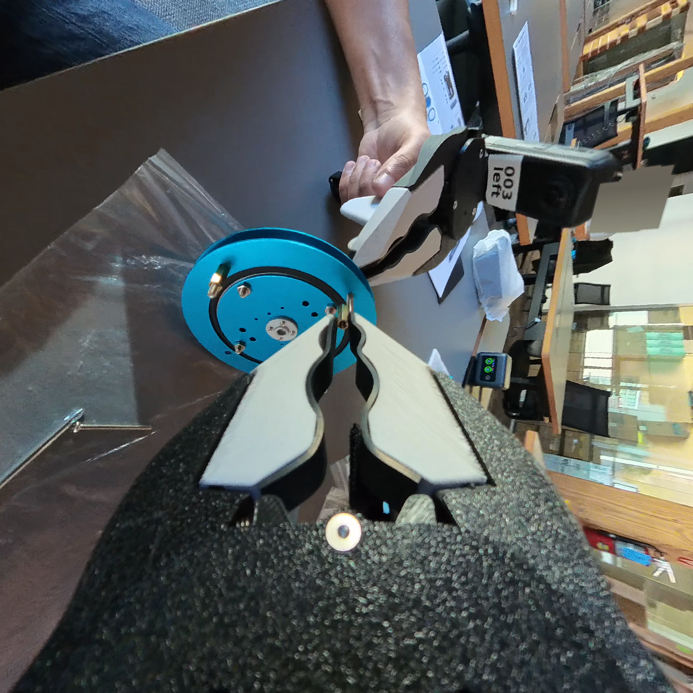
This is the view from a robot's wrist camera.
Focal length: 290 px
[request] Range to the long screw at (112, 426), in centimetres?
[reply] ~16.8 centimetres
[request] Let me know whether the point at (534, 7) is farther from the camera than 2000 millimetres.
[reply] no
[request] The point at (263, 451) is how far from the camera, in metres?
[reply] ~0.070 metres
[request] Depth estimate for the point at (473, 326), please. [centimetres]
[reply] ~62.5 centimetres
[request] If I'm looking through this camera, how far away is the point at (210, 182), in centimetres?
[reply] ~21.0 centimetres
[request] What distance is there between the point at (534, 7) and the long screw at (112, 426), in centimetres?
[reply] ~161.4 centimetres
